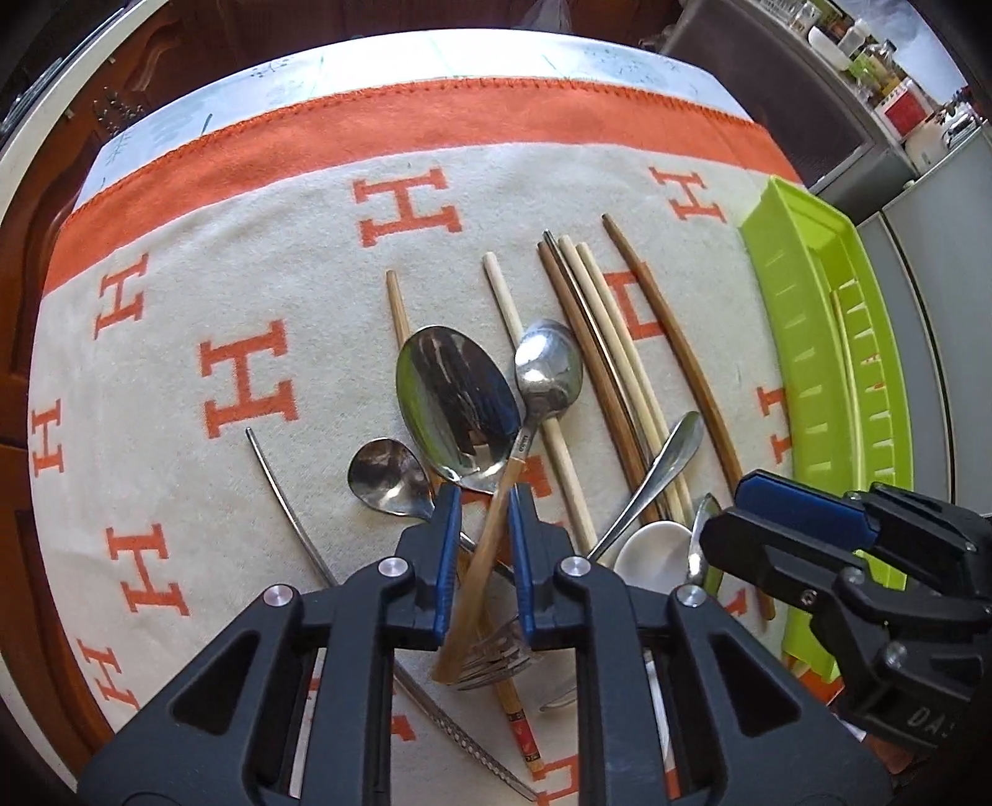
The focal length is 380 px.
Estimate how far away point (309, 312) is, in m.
0.147
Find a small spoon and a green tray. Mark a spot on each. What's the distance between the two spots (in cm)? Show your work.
Small spoon: pixel (387, 477), depth ≈ 13.2 cm
Green tray: pixel (797, 289), depth ≈ 15.3 cm
Difference across the image ≈ 22.5 cm
Depth difference = 15.3 - 13.2 = 2.1 cm
Distance = sqrt(difference across the image^2 + depth difference^2) = sqrt(22.5^2 + 2.1^2) = 22.6 cm
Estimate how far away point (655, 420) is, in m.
0.153
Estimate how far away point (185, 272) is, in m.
0.143
